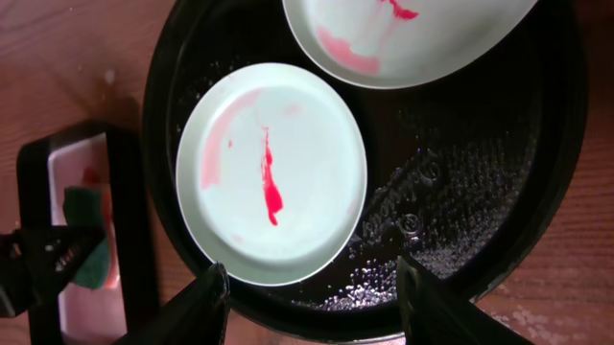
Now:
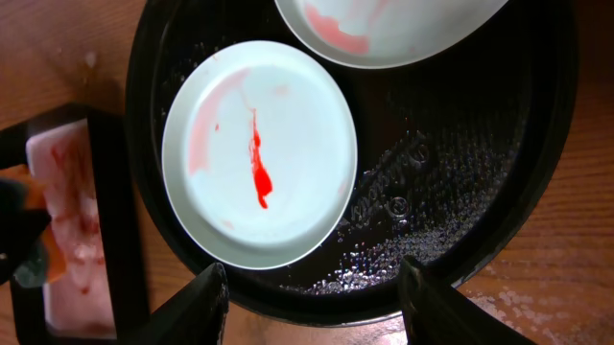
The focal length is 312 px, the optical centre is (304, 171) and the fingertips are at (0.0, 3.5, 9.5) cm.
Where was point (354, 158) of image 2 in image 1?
[364, 178]
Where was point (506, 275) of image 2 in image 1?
[519, 294]
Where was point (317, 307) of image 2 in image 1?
[328, 323]
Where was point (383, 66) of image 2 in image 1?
[394, 86]
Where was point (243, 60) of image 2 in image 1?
[255, 81]
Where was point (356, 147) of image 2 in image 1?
[365, 166]
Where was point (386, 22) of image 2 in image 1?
[397, 43]
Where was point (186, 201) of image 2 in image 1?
[198, 215]
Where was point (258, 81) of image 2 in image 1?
[270, 101]
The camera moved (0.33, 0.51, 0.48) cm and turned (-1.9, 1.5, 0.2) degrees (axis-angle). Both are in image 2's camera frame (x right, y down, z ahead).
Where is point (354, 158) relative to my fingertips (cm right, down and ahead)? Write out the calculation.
In image 1: (364, 178)
Lens distortion: small
Without the rotation = (364, 178) rotated by (1.9, -1.5, -0.2) degrees = (356, 167)
Parallax in y = 167 - 158 = 9 px, too small to triangulate
Depth ~ 22.9 cm
Right of the camera = (x - centre x) * depth / focal length = (354 - 304) * 22.9 / 312 = 3.7 cm
Down from the camera = (y - centre y) * depth / focal length = (158 - 171) * 22.9 / 312 = -1.0 cm
Offset = (right, down, depth) - fingertips = (3.7, -1.0, 22.9) - (0.0, 3.5, 9.5) = (3.7, -4.5, 13.4) cm
Between the fingers? no
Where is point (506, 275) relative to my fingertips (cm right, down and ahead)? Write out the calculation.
In image 1: (519, 294)
Lens distortion: small
Without the rotation = (519, 294) rotated by (1.9, -1.5, -0.2) degrees = (505, 279)
Parallax in y = 279 - 275 = 4 px, too small to triangulate
Depth ~ 20.2 cm
Right of the camera ~ 13.2 cm
Down from the camera ~ 6.9 cm
Offset = (right, down, depth) - fingertips = (13.2, 6.9, 20.2) - (0.0, 3.5, 9.5) = (13.2, 3.4, 10.7) cm
Between the fingers? no
